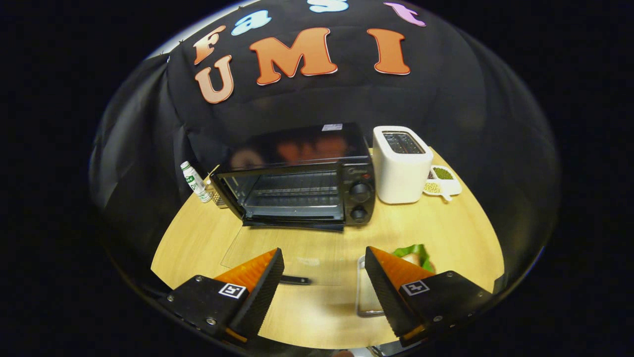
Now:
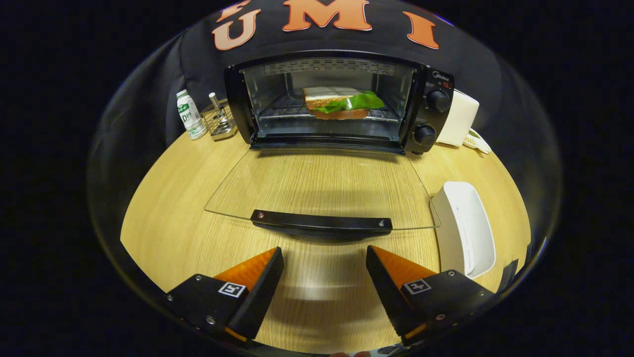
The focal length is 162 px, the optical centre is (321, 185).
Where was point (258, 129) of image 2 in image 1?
[246, 211]
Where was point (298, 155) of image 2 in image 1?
[274, 228]
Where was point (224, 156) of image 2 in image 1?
[229, 224]
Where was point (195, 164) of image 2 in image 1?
[209, 227]
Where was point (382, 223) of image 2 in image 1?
[304, 282]
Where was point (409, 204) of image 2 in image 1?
[341, 266]
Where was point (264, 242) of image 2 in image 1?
hidden
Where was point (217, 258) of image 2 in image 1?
hidden
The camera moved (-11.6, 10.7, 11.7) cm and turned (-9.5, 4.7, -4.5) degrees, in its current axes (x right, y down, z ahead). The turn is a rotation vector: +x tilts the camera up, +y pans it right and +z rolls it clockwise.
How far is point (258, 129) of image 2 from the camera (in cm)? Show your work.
In image 1: (246, 211)
Lens distortion: too large to triangulate
Estimated depth ≈ 24.2 cm
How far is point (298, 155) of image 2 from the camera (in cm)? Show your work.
In image 1: (274, 228)
Lens distortion: too large to triangulate
Estimated depth ≈ 26.3 cm
